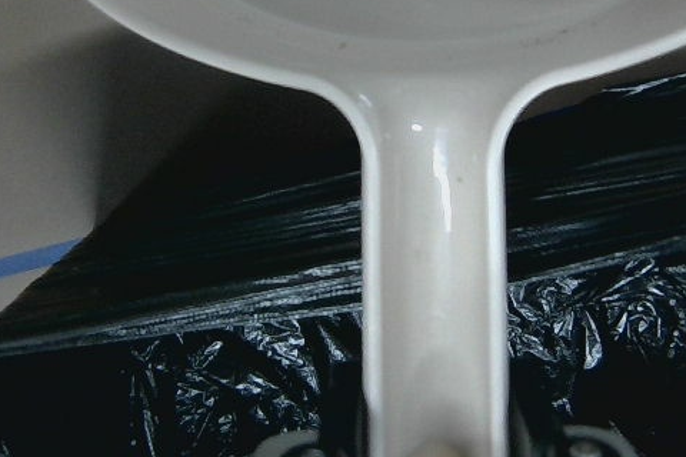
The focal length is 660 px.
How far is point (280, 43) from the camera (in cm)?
18.1
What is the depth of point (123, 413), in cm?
28.1
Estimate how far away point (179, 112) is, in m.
0.282
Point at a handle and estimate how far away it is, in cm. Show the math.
Pixel: (432, 136)
Edge pixels: (432, 83), (432, 450)
Span in the image = 450 - 83 = 367 px
Actual span ≈ 7.5 cm
Distance from the camera = focal length * actual span / span in the image = 660 * 7.5 / 367 = 13.5 cm
